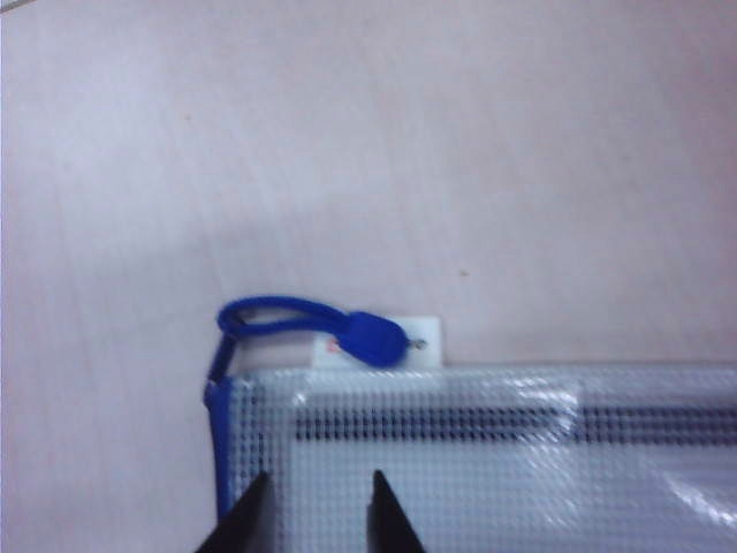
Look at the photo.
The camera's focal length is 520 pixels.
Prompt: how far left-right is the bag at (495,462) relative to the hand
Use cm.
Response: right: 4.3

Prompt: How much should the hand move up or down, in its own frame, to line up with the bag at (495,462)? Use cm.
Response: down: 4.4

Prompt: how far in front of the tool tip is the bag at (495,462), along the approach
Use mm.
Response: 40

